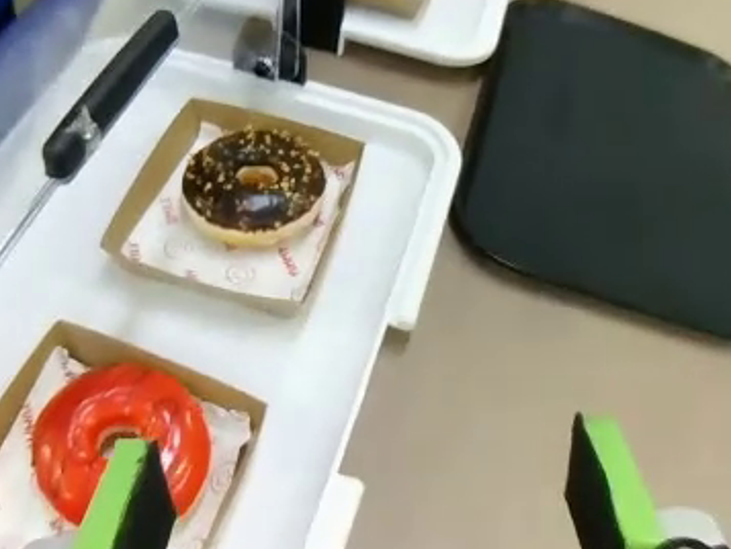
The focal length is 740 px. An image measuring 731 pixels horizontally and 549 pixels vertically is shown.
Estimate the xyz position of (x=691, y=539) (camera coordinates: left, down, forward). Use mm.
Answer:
(-47, 39, 96)

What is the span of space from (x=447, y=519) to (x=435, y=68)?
1.237 ft

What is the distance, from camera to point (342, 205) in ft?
1.60

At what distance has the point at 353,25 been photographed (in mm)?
593

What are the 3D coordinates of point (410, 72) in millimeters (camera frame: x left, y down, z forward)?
(-39, -168, 604)

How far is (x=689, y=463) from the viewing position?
16.80 inches

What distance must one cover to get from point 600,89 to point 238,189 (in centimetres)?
34.9

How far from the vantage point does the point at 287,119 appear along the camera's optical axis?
508 millimetres

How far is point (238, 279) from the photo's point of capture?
457 millimetres

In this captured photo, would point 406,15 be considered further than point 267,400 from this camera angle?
Yes

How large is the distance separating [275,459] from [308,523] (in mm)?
41

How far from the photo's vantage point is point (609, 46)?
667mm

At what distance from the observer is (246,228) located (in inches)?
17.74

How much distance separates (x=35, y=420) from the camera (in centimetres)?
35.7

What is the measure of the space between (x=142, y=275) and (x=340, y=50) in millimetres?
269

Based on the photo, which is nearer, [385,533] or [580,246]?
[385,533]

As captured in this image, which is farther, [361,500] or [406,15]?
[406,15]

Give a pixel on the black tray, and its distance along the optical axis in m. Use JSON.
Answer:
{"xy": [619, 160], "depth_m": 0.574}

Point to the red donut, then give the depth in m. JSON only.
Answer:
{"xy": [72, 437], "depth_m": 0.346}
